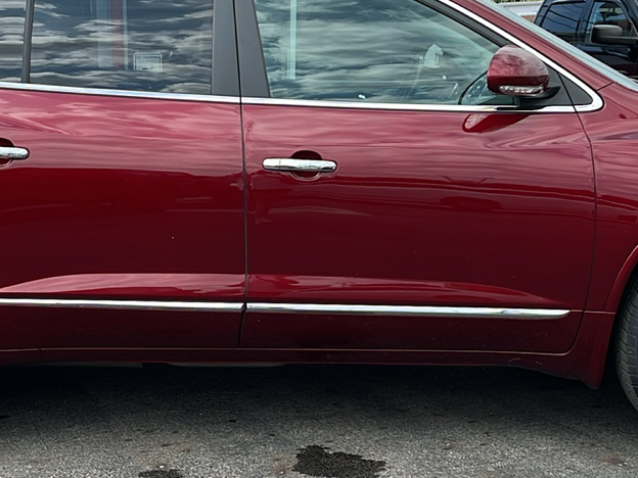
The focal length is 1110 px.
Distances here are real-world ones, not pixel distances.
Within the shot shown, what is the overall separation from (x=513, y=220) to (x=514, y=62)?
525mm

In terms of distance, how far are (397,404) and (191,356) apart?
973mm

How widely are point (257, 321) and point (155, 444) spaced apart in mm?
628

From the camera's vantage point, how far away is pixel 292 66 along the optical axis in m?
3.78

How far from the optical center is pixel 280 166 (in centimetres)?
364

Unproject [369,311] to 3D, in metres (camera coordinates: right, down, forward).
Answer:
(0.17, 0.24, 3.77)

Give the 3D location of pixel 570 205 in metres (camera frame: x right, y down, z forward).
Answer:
(0.83, -0.11, 3.75)

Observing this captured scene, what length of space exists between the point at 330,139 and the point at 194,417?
50.8 inches

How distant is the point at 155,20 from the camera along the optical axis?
3770 millimetres

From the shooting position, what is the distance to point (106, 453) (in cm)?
390

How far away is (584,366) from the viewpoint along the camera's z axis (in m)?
3.95

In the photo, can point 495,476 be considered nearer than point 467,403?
Yes

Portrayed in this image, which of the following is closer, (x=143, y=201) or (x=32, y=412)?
(x=143, y=201)

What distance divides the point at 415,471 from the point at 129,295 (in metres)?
1.12

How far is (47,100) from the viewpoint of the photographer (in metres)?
3.66

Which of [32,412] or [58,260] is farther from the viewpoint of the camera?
[32,412]

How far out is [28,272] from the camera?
12.1ft

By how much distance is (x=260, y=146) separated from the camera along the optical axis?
3.65m

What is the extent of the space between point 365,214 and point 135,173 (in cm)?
77

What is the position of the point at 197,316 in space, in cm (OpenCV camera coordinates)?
(-41, 26, 375)

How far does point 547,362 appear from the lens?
396 centimetres
